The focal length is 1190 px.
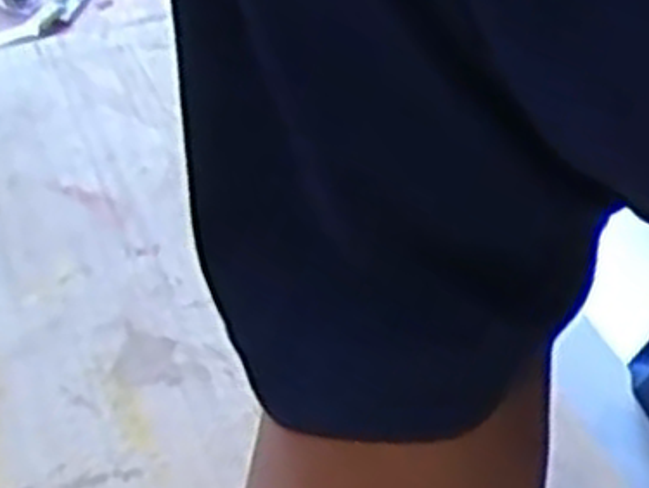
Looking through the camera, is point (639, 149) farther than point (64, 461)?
No

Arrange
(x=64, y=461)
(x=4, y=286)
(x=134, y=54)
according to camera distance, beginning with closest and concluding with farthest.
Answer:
(x=64, y=461)
(x=4, y=286)
(x=134, y=54)

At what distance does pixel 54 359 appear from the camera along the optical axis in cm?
48.4

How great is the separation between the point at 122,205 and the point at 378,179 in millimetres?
270

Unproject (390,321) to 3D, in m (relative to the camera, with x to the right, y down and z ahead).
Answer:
(0.018, 0.021, 0.323)

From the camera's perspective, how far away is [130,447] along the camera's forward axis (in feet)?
1.496

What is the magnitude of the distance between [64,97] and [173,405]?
21.9 centimetres

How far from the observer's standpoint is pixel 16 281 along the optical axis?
1.707 feet

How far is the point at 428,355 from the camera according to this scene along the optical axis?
0.328m

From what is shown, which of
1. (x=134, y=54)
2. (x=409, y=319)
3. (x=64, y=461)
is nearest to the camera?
(x=409, y=319)

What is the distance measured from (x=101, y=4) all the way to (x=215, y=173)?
0.461 metres

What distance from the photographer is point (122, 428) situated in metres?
0.462

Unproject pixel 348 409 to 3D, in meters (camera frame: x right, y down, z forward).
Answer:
(0.007, 0.046, 0.334)

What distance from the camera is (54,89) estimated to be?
624 mm

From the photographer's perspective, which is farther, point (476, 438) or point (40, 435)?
point (40, 435)

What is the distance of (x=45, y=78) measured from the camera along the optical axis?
63.0 centimetres

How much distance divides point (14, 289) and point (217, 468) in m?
0.132

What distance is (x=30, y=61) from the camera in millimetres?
642

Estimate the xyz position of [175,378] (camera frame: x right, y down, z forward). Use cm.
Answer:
(-6.0, 5.4, 48.0)

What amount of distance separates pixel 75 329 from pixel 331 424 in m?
0.195

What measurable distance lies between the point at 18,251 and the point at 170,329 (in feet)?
0.291

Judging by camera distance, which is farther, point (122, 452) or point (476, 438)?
point (122, 452)

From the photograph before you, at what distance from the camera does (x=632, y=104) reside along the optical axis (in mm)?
241
